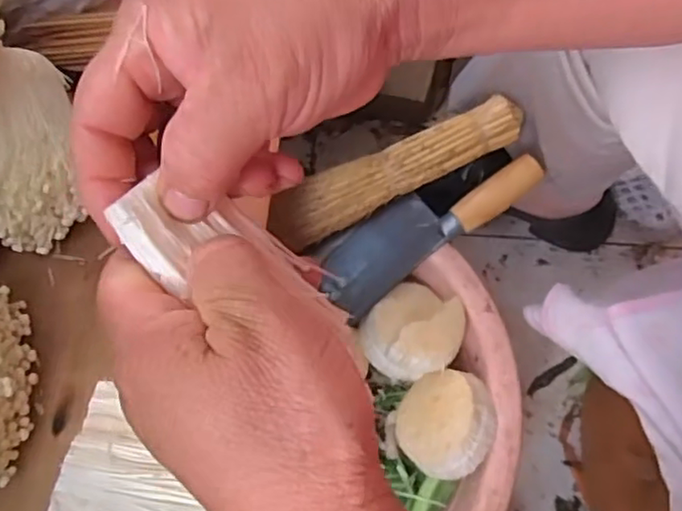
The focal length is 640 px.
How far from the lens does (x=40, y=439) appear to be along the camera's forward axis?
0.40 meters

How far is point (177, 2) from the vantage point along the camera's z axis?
19.6 centimetres

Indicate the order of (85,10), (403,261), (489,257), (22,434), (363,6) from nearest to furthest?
(363,6)
(22,434)
(85,10)
(403,261)
(489,257)

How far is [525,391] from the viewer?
680 mm

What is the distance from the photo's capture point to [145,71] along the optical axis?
20.8 cm

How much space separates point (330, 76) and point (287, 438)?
10.9 centimetres

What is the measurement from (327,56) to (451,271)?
0.38m

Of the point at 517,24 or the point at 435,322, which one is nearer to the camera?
the point at 517,24

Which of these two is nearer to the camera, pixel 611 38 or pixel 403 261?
pixel 611 38

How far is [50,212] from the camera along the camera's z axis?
41.2 centimetres

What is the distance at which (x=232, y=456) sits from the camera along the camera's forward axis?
174mm

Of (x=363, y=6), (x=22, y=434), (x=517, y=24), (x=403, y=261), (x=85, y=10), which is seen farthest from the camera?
(x=403, y=261)

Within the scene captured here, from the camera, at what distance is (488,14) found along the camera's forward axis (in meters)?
0.23

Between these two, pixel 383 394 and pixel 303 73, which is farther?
pixel 383 394

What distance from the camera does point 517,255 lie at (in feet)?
2.39

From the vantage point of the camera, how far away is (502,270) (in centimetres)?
72.6

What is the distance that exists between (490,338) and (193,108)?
408 mm

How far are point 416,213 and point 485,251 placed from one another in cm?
19.6

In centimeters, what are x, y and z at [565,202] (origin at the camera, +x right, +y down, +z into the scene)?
(22.1, -5.2, 62.9)

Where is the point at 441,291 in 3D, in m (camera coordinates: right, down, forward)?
(0.090, 0.032, 0.572)

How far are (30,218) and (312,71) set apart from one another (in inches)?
11.31

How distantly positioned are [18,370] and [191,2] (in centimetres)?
29.7

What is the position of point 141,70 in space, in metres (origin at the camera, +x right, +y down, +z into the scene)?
(-0.064, -0.060, 0.207)
